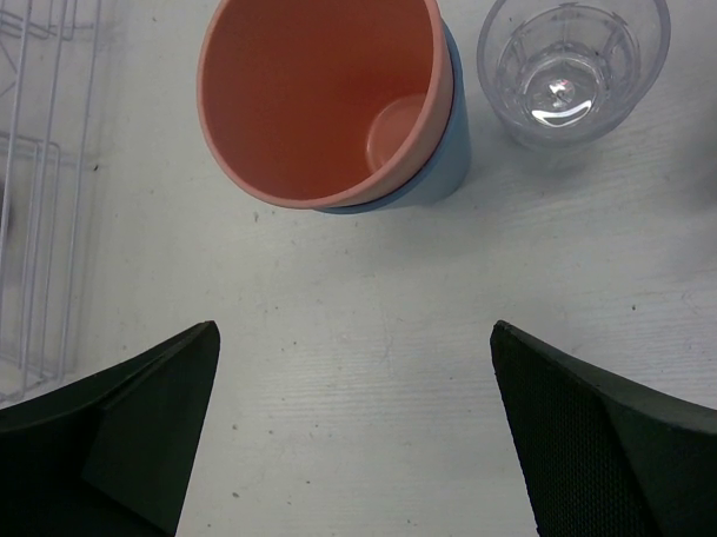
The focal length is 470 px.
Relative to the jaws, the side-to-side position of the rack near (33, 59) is 293 mm to the left.
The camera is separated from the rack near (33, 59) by 418 mm.
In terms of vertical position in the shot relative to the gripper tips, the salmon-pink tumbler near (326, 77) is further up.
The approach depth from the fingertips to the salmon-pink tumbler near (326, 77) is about 119 mm.
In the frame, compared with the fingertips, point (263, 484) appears lower.
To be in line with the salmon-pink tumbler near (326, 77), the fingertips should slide 12 mm to the left.
